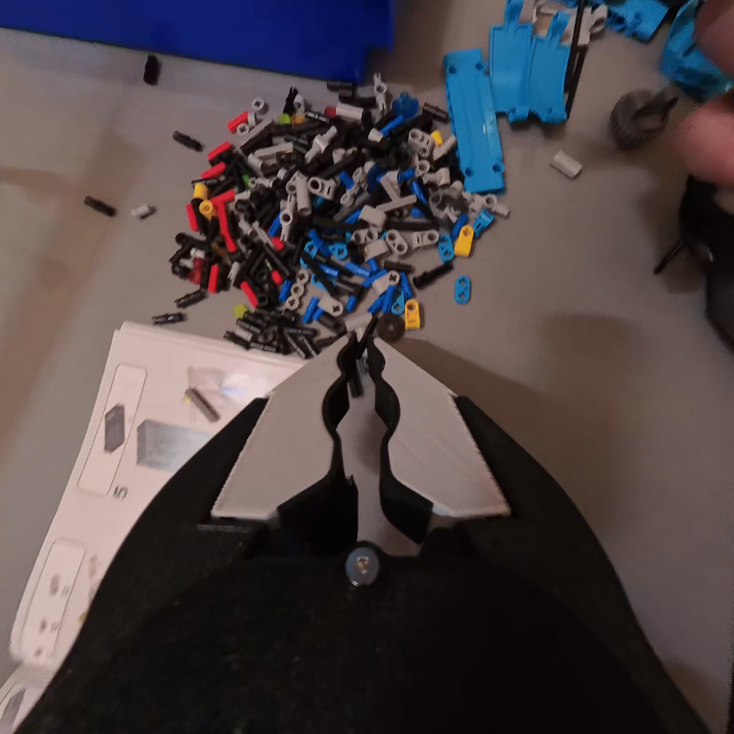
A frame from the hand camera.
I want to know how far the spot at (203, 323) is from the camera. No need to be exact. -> 181 millimeters
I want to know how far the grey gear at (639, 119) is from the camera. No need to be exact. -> 169 millimeters
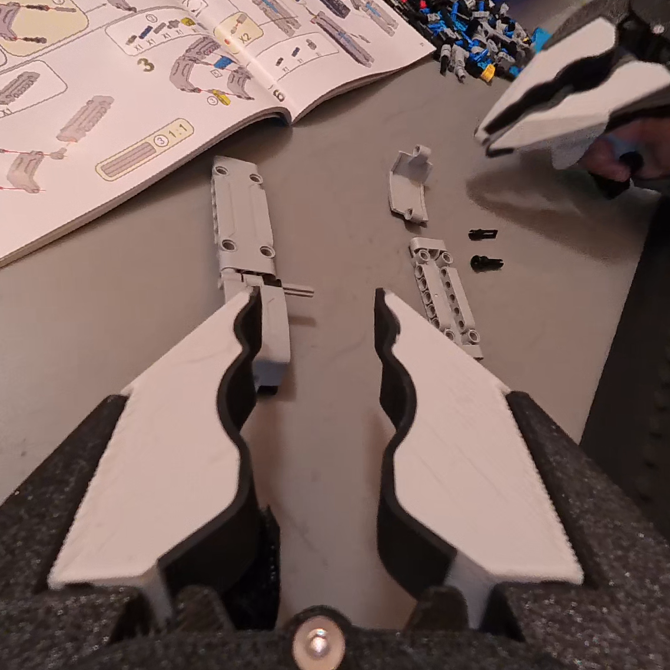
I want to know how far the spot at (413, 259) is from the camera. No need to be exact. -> 264 millimeters
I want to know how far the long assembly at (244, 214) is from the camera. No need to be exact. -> 208 millimeters
